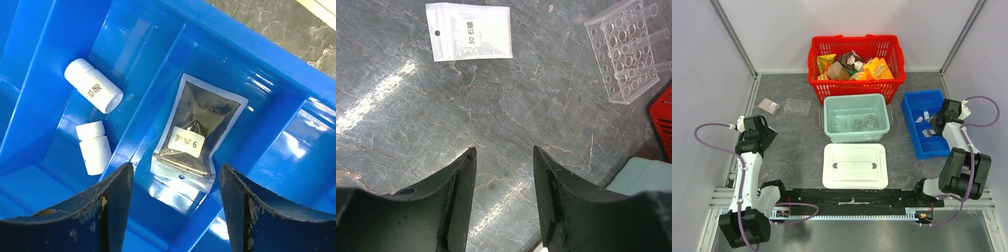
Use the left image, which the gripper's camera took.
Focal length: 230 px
Question: Can you see if the blue tray located at 274,73 is left of the fingertips? Reply YES or NO.
Answer: NO.

Question: would 30 mm of forward travel leave the gripper short of the blue tray located at 274,73
Reply YES or NO.
Answer: NO.

